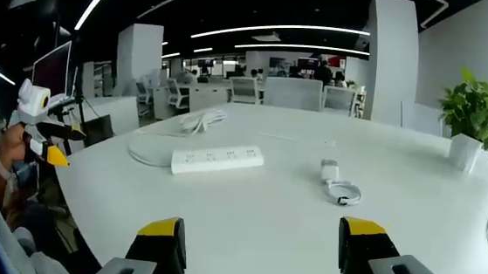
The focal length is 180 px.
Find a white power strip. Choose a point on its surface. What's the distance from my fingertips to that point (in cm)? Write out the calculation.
Where the fingertips would meet: pixel (277, 218), depth ≈ 12.8 cm
White power strip: pixel (239, 156), depth ≈ 40.1 cm
Forward = object depth - fingertip depth = 40.1 - 12.8 = 27.3 cm
Right of the fingertips ≈ -6.0 cm
Down from the fingertips ≈ -2.5 cm
Total distance = √(forward² + right² + down²) = √(27.3² + (-6.0)² + (-2.5)²) = 28.1 cm
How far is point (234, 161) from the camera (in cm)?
39.2
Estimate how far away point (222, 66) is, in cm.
491.9
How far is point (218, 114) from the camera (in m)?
0.740
